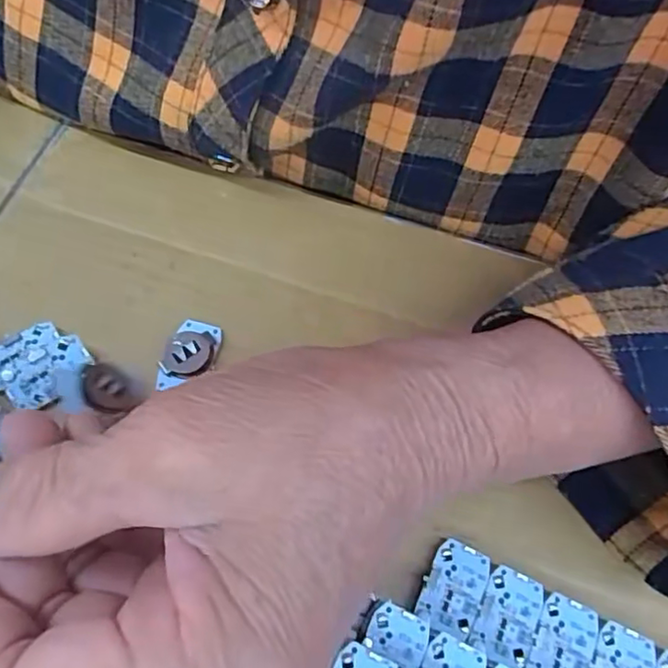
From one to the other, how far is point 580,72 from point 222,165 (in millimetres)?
140

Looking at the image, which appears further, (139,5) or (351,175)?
(351,175)

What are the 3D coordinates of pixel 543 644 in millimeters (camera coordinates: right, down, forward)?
(65, 96, 188)

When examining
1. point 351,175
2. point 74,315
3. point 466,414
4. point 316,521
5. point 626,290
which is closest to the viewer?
point 316,521

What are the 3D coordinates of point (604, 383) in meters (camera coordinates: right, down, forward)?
(0.068, 0.012, 0.153)

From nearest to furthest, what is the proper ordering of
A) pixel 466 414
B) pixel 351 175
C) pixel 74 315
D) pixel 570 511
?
pixel 466 414
pixel 570 511
pixel 74 315
pixel 351 175

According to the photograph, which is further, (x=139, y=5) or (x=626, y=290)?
(x=139, y=5)

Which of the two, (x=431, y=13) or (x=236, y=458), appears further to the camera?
(x=431, y=13)

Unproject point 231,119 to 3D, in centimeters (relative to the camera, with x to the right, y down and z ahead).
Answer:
(-3.8, -7.9, 22.4)

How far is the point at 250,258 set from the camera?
0.247 meters

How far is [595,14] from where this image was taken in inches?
7.05

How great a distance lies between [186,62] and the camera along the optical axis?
8.82 inches

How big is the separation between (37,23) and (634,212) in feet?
0.788

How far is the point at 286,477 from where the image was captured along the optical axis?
122mm

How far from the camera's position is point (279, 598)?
4.49 inches

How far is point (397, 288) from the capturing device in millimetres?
243

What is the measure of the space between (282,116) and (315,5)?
0.038 metres

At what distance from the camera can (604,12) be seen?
0.588 feet

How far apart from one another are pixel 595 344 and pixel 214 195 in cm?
17.0

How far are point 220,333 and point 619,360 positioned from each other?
0.459 feet

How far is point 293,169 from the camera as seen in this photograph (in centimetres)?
26.9

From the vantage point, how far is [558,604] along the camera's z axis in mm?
194

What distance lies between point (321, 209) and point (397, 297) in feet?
0.173
